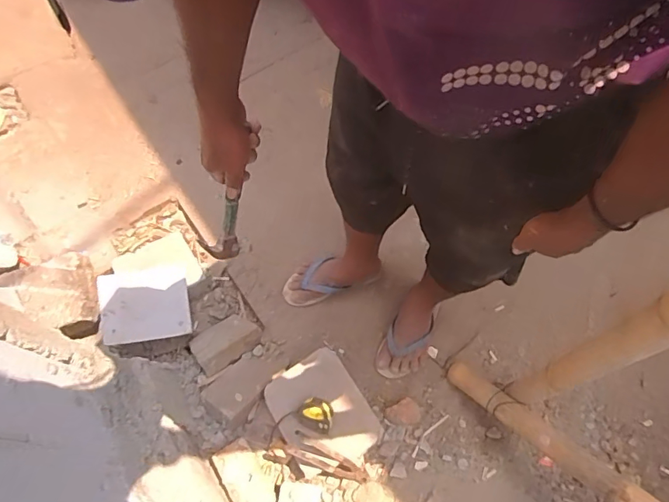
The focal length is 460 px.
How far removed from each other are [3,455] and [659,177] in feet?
2.159

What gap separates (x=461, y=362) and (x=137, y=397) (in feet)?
2.374

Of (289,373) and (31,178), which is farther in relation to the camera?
(31,178)

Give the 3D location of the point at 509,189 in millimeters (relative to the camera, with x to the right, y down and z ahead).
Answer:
(210, -73, 545)

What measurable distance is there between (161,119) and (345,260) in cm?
77.5

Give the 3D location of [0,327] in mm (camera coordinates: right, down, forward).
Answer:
(-417, 97, 586)

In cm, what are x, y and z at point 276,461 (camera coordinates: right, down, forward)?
(-12.8, 47.8, 103.4)

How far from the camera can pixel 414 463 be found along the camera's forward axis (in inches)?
39.98

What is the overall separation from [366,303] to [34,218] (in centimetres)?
96.4

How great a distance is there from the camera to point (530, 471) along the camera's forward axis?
3.323ft

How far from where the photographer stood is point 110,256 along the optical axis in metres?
1.290

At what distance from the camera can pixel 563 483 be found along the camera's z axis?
0.999 metres

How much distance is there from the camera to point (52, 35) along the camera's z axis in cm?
162.0

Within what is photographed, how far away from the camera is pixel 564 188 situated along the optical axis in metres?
0.506

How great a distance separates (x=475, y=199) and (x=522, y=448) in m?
0.742

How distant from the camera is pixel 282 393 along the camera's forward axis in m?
1.036

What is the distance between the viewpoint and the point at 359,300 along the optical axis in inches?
47.22

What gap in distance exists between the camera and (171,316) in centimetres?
112.0

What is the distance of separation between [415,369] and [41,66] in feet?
5.071

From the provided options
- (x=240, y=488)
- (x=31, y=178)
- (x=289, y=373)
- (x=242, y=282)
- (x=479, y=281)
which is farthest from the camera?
(x=31, y=178)

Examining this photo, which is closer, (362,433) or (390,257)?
(362,433)

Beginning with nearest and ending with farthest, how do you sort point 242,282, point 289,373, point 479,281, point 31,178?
point 479,281 → point 289,373 → point 242,282 → point 31,178

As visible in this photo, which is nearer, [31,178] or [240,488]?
[240,488]
